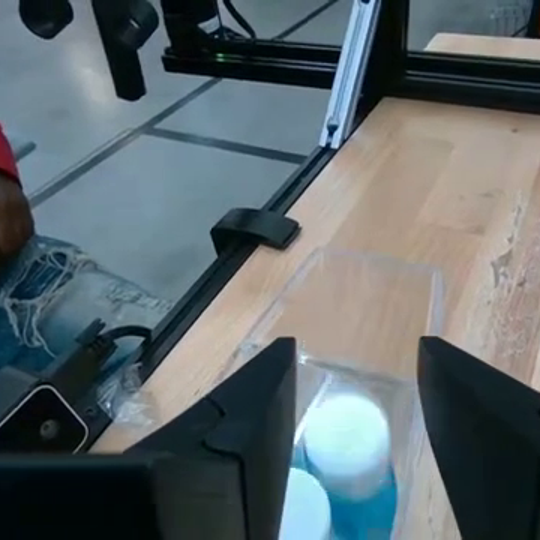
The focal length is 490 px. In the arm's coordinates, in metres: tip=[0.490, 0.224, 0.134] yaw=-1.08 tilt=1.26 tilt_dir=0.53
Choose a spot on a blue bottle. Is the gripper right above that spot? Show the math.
Blue bottle: pixel (359, 471)
Going straight down, the gripper lands: below the image
Gap right in the image ≈ -0.002 m
Gap up in the image ≈ -0.014 m (as if seen from straight overhead; perspective puts the point's pixel above the landing spot)
Image right, in the arm's axes = (cos(yaw), sin(yaw)) = (cos(-1.08), sin(-1.08)) = (0.471, -0.882)
Image up, in the arm's axes = (-sin(yaw), cos(yaw)) = (0.882, 0.471)
Move = gap right · image right + gap up · image up = -0.002 · (0.471, -0.882) + (-0.014) · (0.882, 0.471) = (-0.013, -0.005) m
New position = tip + move = (0.490, 0.224) + (-0.013, -0.005) = (0.477, 0.219) m
Length of the move = √((-0.013)² + (-0.005)²) = 0.014 m
Lined up (within 0.02 m)? 0.014 < 0.02, so yes
